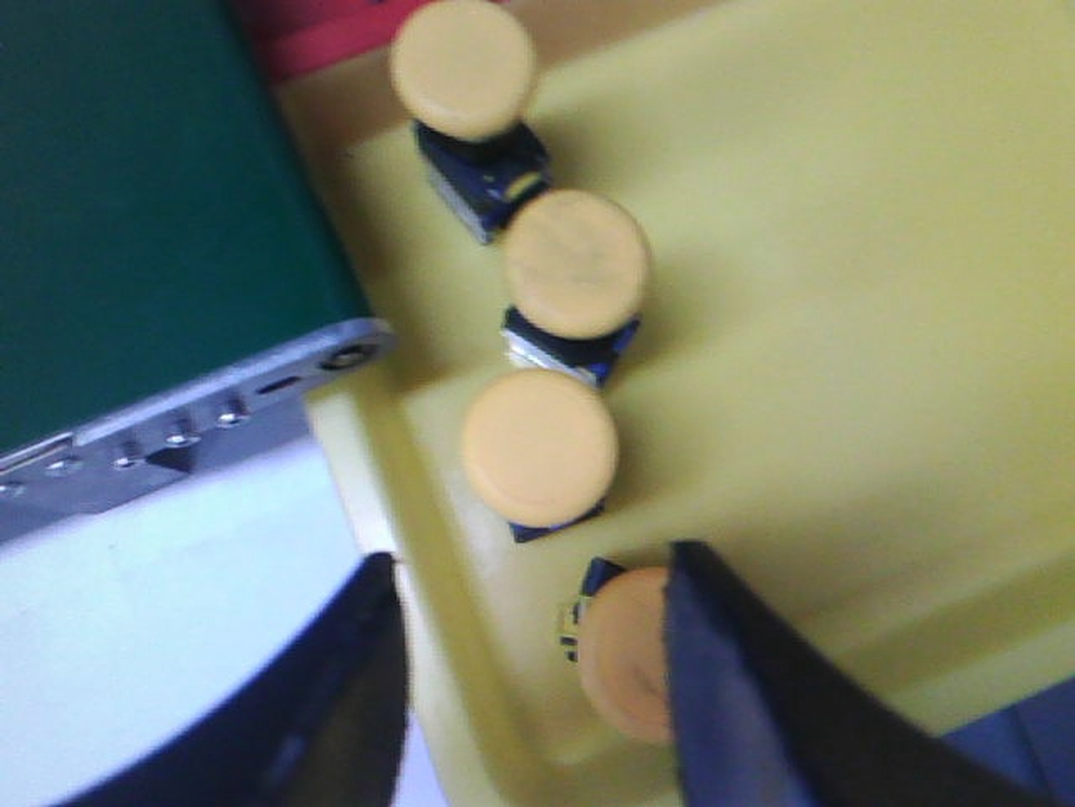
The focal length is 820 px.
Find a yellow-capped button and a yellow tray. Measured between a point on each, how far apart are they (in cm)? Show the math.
Yellow-capped button: at (464, 63), depth: about 21.8 cm
Yellow tray: at (842, 394), depth: about 27.9 cm
Difference in the image plane: about 15.0 cm
Depth difference = 27.9 - 21.8 = 6.1 cm
Distance = sqrt(difference in the image plane^2 + depth difference^2) = sqrt(15.0^2 + 6.1^2) = 16.2 cm
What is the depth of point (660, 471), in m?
0.27
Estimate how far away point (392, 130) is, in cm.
29.7
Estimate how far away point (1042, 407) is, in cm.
27.8
